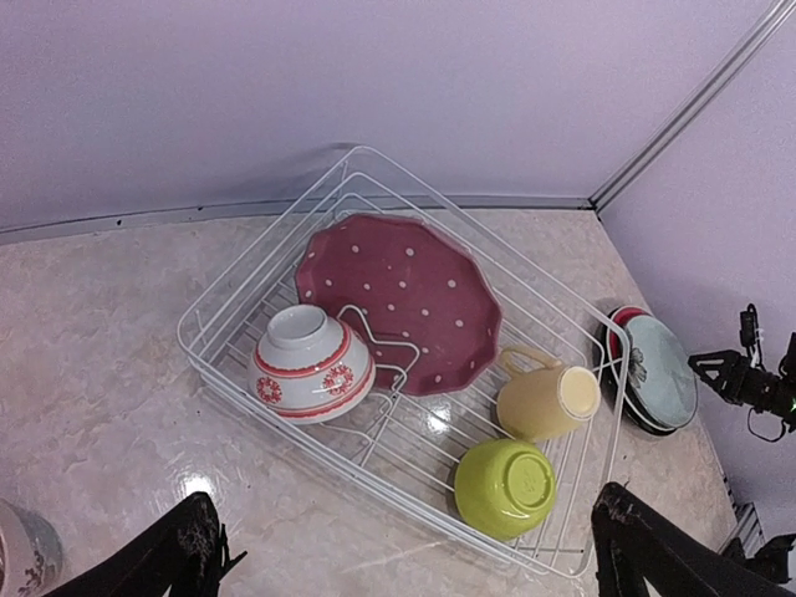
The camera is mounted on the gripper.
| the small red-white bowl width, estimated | 9.3 centimeters. |
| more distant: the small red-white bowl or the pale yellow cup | The pale yellow cup. |
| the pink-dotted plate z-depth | 37.8 centimeters. |
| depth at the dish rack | 43.9 centimeters. |
